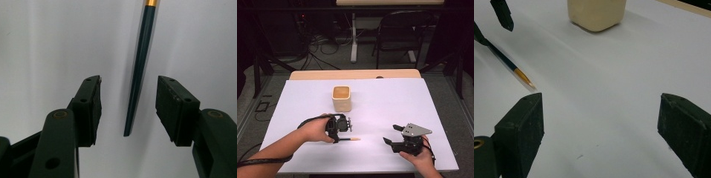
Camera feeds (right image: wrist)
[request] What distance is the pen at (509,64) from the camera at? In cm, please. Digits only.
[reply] 24.2
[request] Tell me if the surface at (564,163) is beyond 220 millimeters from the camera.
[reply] No
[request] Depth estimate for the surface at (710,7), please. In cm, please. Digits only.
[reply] 156.4
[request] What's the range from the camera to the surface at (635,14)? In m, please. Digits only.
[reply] 0.375
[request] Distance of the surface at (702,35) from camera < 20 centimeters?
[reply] No
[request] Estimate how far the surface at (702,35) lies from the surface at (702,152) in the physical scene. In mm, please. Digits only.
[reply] 312
